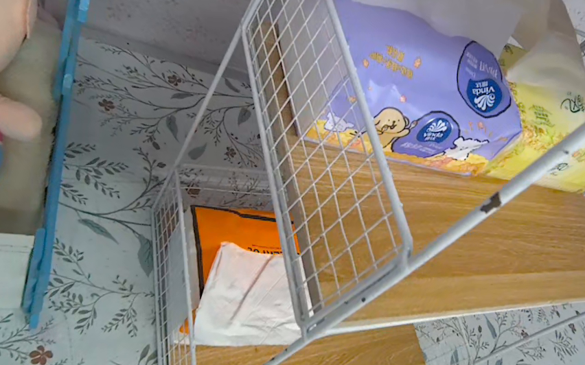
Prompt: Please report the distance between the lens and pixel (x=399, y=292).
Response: 9.2 in.

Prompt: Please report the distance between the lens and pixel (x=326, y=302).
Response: 8.0 in.

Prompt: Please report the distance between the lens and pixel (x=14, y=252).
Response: 12.1 in.

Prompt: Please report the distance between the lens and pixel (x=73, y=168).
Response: 18.1 in.

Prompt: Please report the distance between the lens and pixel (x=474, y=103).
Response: 10.4 in.

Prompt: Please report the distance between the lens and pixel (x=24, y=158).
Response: 14.4 in.

